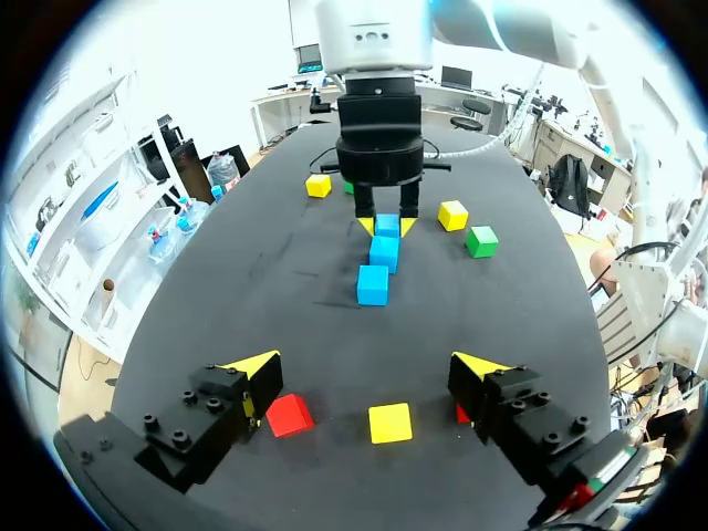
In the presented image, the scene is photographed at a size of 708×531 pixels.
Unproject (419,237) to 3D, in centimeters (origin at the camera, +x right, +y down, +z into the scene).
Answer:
(7.5, -4.5, 30.8)

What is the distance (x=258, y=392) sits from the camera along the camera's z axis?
0.265 ft

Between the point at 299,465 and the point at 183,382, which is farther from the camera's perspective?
the point at 183,382

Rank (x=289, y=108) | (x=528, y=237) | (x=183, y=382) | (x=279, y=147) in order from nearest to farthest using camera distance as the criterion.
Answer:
(x=183, y=382) → (x=528, y=237) → (x=279, y=147) → (x=289, y=108)

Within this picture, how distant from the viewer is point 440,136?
0.572 m

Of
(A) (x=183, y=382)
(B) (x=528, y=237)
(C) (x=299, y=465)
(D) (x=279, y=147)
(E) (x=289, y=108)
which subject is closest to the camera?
(C) (x=299, y=465)

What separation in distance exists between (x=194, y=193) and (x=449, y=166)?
1808mm

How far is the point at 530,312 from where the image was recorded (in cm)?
22.6

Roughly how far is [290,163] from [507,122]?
275.2 centimetres

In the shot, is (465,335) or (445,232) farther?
(445,232)

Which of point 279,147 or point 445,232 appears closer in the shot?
point 445,232

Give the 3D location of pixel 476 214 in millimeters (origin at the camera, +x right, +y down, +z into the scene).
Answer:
(181, -91, 339)

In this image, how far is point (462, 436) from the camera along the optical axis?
0.155 metres

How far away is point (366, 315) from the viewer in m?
0.239

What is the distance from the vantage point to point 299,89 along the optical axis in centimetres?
194.5

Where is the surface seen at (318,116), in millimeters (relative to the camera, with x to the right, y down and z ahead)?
(-646, -2134, 2678)

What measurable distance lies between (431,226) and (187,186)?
173.1 centimetres

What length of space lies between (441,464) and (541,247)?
0.331 meters

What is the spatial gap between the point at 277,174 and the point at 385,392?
1.536 feet

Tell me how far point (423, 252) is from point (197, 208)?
1.376m

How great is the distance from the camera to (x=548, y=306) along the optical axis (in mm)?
227

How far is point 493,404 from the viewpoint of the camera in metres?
0.059

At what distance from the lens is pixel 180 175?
1.151m
